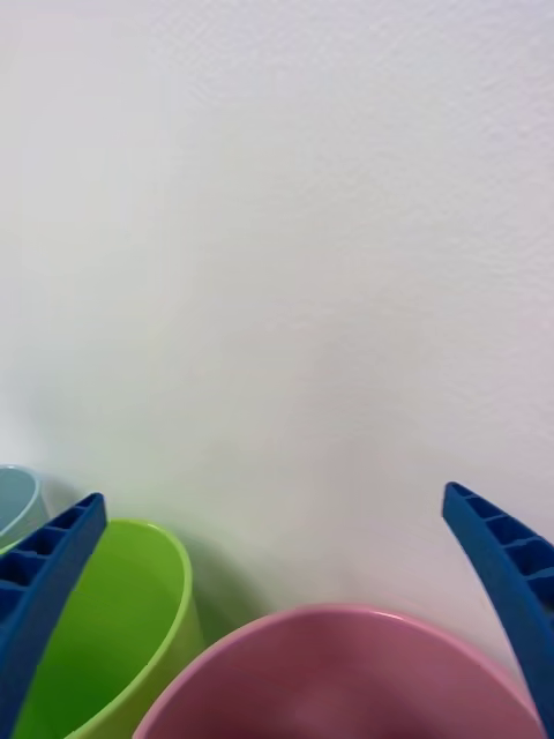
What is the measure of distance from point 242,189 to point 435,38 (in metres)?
0.09

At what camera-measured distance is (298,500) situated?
0.25 metres

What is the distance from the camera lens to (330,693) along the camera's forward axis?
231 mm

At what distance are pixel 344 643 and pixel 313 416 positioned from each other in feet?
0.37

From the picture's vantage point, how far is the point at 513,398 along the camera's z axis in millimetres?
167

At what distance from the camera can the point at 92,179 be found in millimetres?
253

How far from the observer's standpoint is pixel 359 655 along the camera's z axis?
8.71 inches

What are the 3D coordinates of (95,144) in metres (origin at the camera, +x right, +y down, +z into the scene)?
(-0.096, -0.124, 0.244)

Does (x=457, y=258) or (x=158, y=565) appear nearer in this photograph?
(x=457, y=258)

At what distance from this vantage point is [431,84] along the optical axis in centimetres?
15.1

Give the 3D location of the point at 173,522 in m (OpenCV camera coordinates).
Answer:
(-0.071, 0.108, 0.328)

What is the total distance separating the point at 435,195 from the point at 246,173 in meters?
0.08

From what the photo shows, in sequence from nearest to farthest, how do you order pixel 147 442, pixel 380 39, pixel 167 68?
pixel 380 39
pixel 167 68
pixel 147 442

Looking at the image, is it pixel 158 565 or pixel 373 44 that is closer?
pixel 373 44

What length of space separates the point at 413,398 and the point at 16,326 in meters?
0.31

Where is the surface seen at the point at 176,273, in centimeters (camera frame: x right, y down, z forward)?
(-5.1, -5.3, 24.0)

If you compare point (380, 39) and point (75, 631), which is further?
point (75, 631)

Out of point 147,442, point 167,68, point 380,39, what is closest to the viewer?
point 380,39

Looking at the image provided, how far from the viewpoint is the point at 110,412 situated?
32.2 centimetres

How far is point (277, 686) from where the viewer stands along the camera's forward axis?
22.6 centimetres

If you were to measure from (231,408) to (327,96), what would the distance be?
0.15 metres

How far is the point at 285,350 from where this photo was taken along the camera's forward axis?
0.713 ft

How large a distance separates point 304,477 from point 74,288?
191 mm
